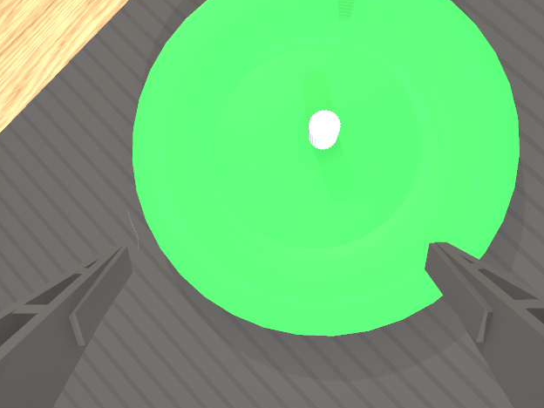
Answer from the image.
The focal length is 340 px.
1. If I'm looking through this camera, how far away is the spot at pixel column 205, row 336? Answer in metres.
about 0.197 m
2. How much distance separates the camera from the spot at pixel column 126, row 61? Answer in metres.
about 0.215 m
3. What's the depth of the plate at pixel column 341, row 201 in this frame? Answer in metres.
about 0.191 m
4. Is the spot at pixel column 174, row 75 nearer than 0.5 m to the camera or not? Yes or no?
yes
